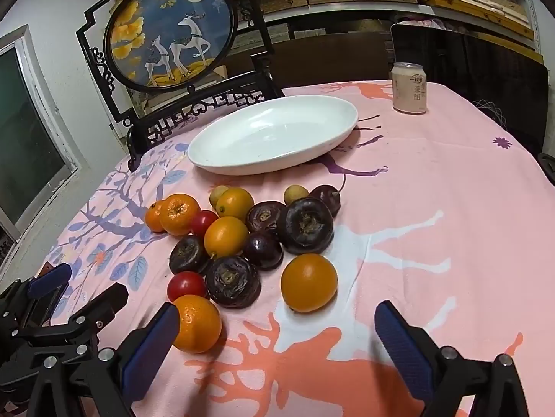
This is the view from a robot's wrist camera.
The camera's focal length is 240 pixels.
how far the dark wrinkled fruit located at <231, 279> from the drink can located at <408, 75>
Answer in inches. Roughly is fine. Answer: Around 16 inches
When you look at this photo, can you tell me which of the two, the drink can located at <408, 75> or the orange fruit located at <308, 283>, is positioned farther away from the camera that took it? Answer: The drink can
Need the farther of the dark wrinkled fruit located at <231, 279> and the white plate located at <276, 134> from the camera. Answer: The white plate
